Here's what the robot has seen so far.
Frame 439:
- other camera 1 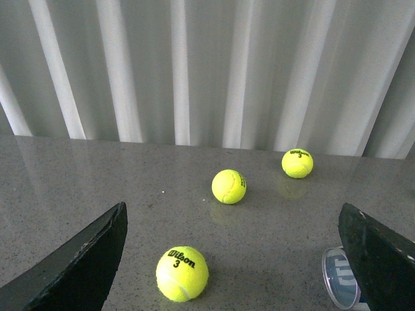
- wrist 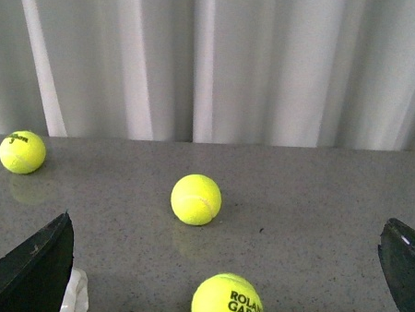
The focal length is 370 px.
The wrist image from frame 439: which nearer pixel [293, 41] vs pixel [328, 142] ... pixel [293, 41]
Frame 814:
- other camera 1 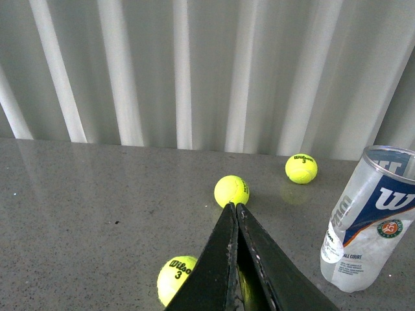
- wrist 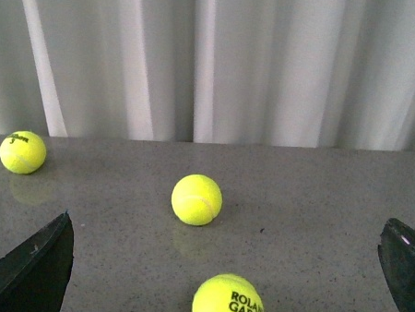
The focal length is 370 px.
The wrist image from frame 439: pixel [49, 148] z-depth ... 66.8 cm
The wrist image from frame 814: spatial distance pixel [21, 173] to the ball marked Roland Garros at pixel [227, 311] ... 42.3 cm
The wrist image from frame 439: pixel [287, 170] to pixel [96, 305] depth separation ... 24.4 cm
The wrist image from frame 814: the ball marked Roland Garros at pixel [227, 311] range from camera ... 32.4 cm
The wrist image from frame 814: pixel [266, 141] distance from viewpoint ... 73.3 cm
